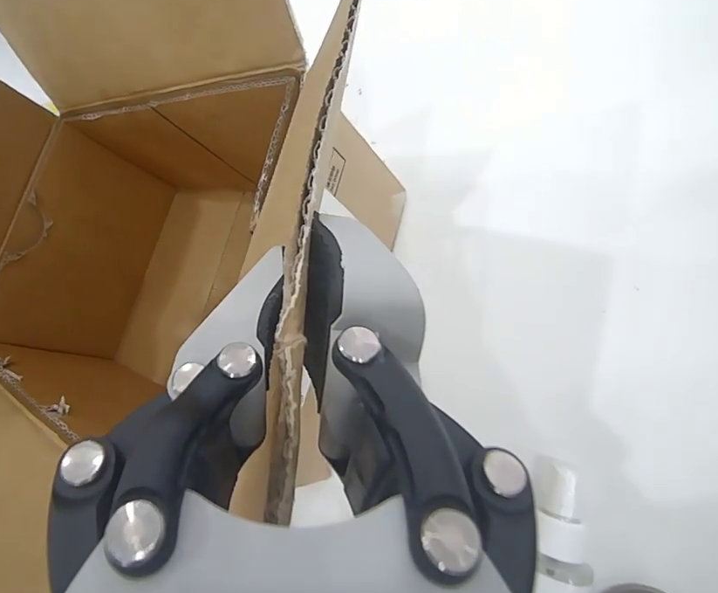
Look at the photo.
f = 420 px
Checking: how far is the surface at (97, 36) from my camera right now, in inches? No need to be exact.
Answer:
10 inches
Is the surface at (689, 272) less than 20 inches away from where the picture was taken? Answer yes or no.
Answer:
Yes
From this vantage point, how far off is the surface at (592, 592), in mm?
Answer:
249 millimeters
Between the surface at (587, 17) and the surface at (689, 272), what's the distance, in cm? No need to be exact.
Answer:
21 centimeters
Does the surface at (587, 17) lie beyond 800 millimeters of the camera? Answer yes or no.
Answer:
No
